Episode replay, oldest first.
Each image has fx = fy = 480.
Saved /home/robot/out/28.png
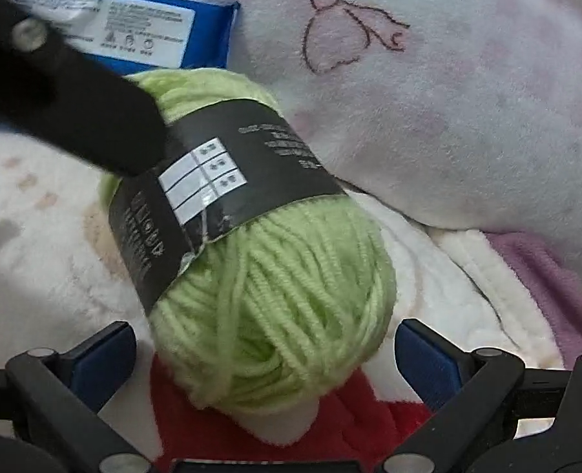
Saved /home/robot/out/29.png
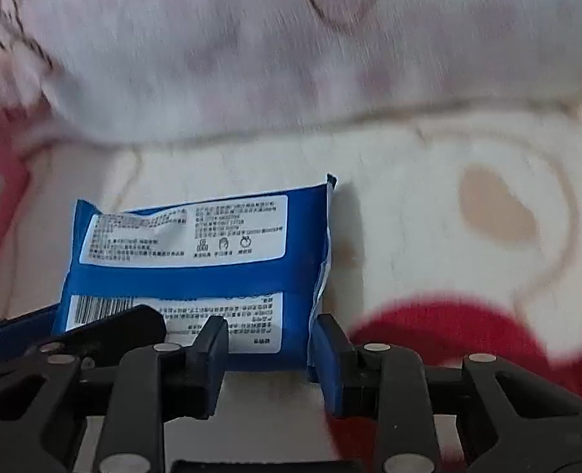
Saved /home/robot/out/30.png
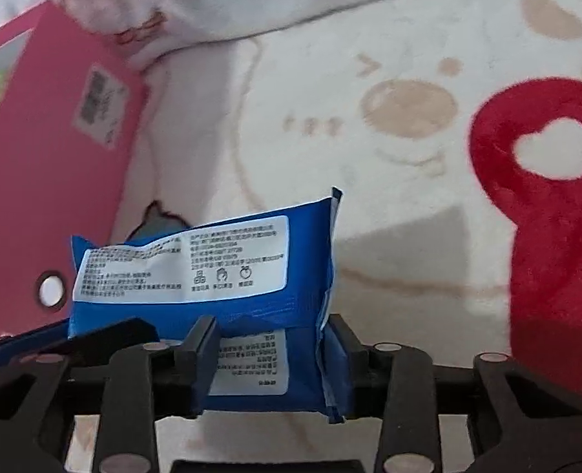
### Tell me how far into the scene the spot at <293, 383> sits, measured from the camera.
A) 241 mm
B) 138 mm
B) 138 mm

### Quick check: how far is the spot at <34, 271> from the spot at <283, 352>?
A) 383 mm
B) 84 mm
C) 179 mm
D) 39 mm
C) 179 mm

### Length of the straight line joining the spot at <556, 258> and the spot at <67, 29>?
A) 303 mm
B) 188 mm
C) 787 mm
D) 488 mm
A) 303 mm

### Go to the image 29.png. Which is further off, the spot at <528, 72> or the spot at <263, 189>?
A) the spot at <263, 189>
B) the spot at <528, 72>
A) the spot at <263, 189>

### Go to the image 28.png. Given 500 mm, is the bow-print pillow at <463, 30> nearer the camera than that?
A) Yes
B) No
A) Yes

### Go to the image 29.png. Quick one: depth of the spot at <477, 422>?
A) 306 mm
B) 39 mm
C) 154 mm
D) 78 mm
D) 78 mm

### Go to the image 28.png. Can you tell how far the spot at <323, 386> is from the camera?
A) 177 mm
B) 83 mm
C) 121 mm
C) 121 mm

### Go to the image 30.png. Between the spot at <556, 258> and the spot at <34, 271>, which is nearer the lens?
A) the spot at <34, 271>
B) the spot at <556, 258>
B) the spot at <556, 258>

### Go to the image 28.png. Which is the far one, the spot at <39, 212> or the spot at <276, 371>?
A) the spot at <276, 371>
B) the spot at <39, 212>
B) the spot at <39, 212>

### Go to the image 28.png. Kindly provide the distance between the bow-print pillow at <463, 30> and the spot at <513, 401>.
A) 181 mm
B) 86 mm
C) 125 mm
A) 181 mm

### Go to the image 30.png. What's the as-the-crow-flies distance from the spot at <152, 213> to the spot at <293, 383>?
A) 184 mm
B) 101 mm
A) 184 mm

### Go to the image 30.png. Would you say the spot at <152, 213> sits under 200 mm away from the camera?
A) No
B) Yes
A) No

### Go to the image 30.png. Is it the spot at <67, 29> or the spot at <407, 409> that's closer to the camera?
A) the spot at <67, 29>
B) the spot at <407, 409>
B) the spot at <407, 409>

